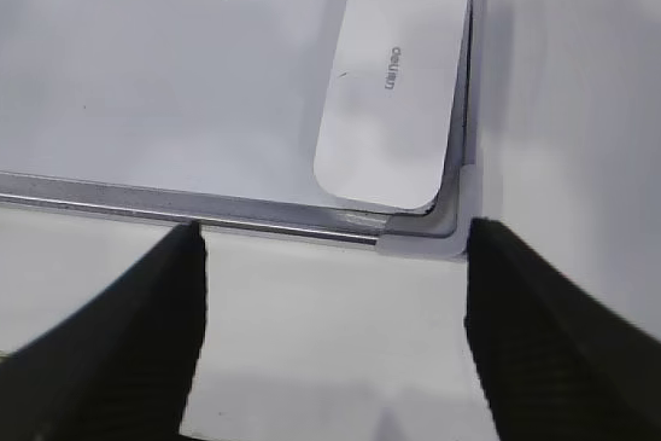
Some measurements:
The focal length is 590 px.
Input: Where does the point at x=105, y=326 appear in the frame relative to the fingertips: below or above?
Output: below
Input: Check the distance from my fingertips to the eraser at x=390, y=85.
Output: 18.1 cm
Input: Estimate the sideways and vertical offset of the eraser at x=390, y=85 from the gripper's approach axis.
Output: 3.1 cm right / 2.6 cm down
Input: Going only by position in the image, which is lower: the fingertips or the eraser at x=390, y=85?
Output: the fingertips
